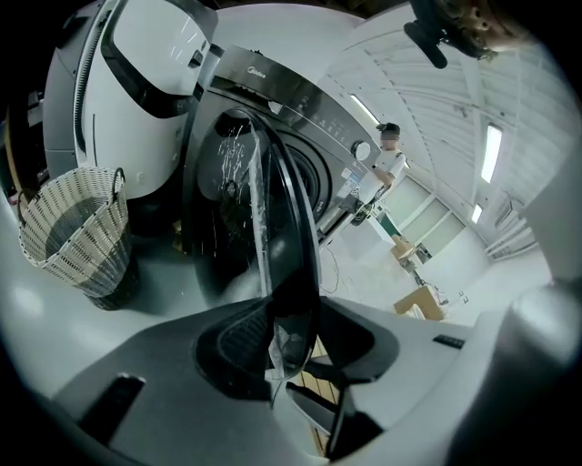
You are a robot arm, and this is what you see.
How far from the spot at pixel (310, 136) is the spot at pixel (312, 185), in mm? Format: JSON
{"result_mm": 172}
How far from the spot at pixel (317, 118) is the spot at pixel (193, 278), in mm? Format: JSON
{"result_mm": 821}
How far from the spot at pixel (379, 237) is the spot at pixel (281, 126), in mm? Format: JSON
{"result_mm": 2255}
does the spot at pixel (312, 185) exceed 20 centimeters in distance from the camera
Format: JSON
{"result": true}
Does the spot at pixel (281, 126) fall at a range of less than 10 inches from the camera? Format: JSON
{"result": false}
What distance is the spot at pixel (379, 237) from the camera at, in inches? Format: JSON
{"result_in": 79.1}
